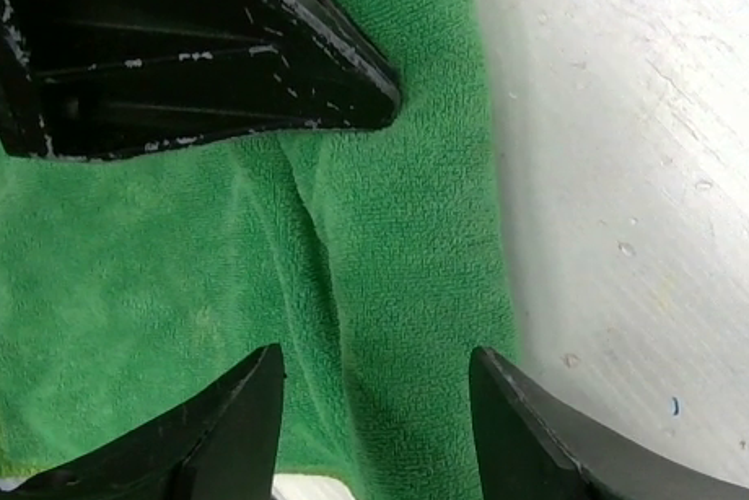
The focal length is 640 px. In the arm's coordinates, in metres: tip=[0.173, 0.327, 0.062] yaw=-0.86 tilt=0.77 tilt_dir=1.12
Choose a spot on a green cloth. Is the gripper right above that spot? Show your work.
Green cloth: at (127, 280)
Spot straight below the gripper: (399, 342)
Offset right in the image ≈ -0.105 m
Offset up in the image ≈ 0.006 m
Image right, in the arm's axes = (cos(yaw), sin(yaw)) = (cos(-0.86), sin(-0.86)) = (0.652, -0.758)
Image up, in the arm's axes = (-sin(yaw), cos(yaw)) = (0.758, 0.652)
Move = offset right × image right + offset up × image up = -0.105 × (0.652, -0.758) + 0.006 × (0.758, 0.652) = (-0.064, 0.084) m
Goal = tip + move = (0.173, 0.327) + (-0.064, 0.084) = (0.109, 0.411) m
Distance to move = √((-0.064)² + 0.084²) = 0.106 m
Lined up (within 0.02 m)? 0.106 ≥ 0.02, so no
